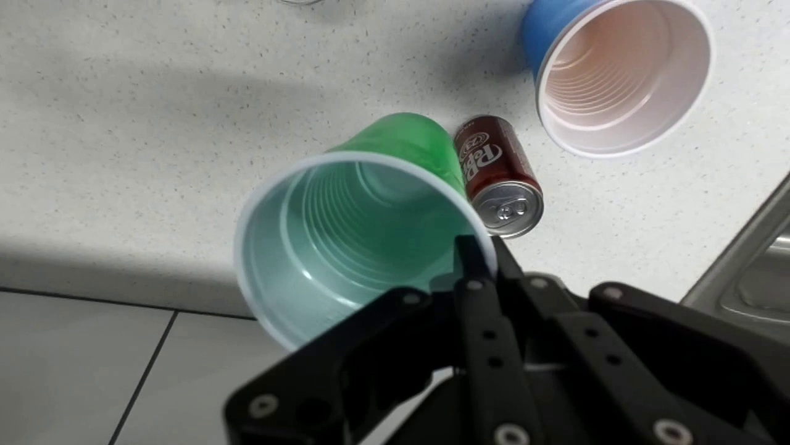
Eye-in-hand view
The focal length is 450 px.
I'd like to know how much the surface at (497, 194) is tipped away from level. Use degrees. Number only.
8
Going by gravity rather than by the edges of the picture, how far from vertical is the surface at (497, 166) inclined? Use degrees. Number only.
6
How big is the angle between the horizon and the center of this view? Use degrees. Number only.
52
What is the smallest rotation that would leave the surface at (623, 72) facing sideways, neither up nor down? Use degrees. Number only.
9
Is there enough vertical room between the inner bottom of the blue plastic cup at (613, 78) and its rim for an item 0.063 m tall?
yep
